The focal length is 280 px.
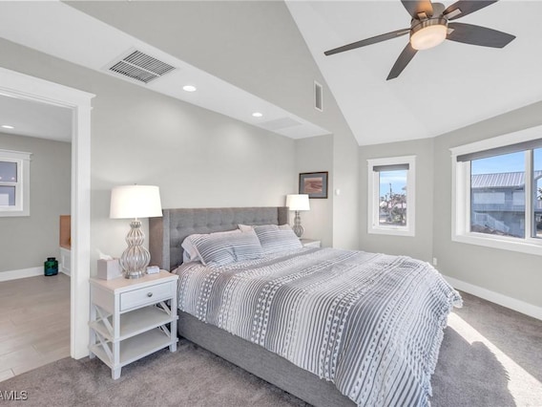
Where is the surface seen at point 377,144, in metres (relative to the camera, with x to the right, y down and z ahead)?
(2.02, -1.12, 5.42)

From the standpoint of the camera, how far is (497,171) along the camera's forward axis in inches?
159

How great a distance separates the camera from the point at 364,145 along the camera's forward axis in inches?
219

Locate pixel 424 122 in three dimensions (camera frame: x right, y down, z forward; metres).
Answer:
(2.54, -1.34, 4.73)

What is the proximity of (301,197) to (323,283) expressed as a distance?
2.59 m

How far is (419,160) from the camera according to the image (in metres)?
5.02

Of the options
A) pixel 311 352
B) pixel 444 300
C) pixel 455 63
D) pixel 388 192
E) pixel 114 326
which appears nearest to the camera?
pixel 311 352

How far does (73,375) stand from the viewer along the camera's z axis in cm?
217

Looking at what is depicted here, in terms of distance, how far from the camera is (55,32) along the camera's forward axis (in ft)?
6.62

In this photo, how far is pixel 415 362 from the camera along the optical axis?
1.60 metres

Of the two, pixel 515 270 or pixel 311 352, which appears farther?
pixel 515 270

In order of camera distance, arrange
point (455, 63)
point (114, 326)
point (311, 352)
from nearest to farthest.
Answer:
point (311, 352) → point (114, 326) → point (455, 63)

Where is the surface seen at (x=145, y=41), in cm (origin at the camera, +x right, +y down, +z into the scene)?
(-98, -126, 218)

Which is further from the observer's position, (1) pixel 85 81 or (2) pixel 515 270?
(2) pixel 515 270

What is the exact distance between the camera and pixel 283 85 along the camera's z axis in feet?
12.2

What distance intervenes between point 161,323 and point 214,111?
2.59 m

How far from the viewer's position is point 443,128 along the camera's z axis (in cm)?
462

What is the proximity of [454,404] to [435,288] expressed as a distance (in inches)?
36.7

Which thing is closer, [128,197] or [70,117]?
[128,197]

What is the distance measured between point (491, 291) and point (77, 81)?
5.47m

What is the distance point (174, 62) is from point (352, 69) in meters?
2.97

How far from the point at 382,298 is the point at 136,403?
178 cm

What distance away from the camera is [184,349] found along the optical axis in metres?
2.60
